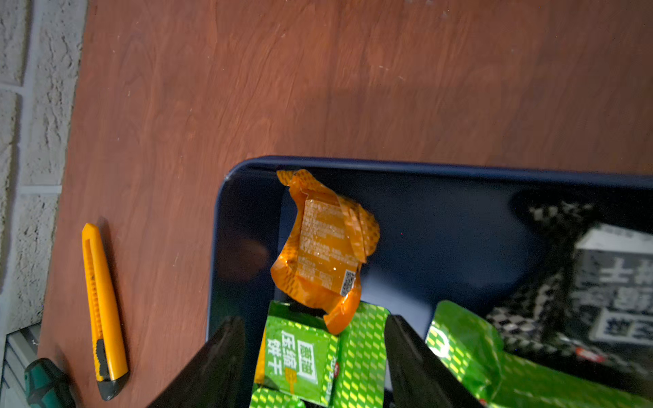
Input: Is the green packet near (x=504, y=380) within a 30 mm straight-line reach from the fingertips of the gripper? Yes or no?
Output: No.
Input: Is the claw hovering to the right of the yellow utility knife near (x=112, y=373)? Yes or no?
Output: Yes.
Input: Moving the green packet near (x=504, y=380) so it sits at the yellow utility knife near (x=112, y=373): farther from the camera, or closer to the camera?
Output: Farther.
